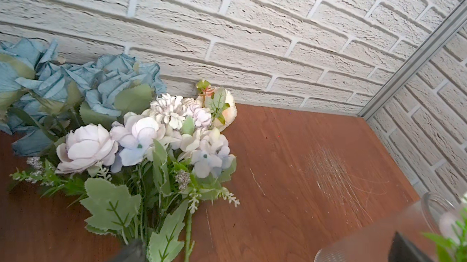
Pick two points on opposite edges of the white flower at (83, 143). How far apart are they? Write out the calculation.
Physical span ≈ 3.5 cm
Edge pixels: (80, 127), (89, 167)
Span in pixels = √((89 − 80)² + (167 − 127)²) = 41 px
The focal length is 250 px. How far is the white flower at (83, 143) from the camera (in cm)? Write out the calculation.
Distance from the camera = focal length × physical span ÷ span in pixels = 250 × 3.5 ÷ 41 = 21.3 cm
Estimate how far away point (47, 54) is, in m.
0.262
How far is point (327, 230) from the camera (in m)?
0.441
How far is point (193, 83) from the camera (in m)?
0.509
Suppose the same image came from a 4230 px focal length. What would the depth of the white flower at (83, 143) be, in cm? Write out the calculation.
Distance from the camera = focal length × physical span ÷ span in pixels = 4230 × 3.5 ÷ 41 = 361.1 cm
